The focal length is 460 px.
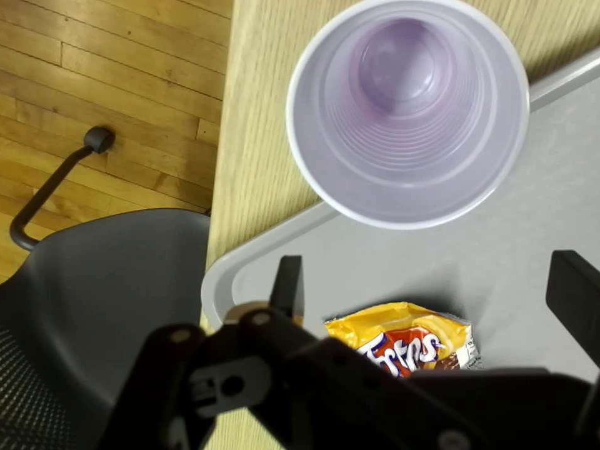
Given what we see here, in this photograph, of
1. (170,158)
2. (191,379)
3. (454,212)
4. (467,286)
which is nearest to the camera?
(191,379)

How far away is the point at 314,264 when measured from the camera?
35.2 cm

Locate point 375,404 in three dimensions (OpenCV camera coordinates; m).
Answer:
(0.013, 0.031, 0.077)

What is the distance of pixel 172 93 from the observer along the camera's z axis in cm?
108.5

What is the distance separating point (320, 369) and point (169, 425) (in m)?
0.028

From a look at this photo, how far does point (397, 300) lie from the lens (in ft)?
1.155

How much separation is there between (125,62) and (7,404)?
72.5 cm

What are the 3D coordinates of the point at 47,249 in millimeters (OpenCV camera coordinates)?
(-414, 39, 792)

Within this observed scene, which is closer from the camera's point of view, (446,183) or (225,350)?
(225,350)

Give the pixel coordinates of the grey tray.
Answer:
[592,175]

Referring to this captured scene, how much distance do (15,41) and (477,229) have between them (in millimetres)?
1191

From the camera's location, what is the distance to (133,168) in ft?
3.942

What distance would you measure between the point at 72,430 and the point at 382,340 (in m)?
0.757

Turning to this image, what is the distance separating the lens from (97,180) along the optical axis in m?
1.240

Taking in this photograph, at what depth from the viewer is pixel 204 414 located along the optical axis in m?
0.108

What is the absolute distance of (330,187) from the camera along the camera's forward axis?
0.198 m

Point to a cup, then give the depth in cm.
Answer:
[405,156], 23.7 cm

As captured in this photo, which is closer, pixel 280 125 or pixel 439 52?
pixel 439 52

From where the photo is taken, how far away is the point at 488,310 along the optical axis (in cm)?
34.0
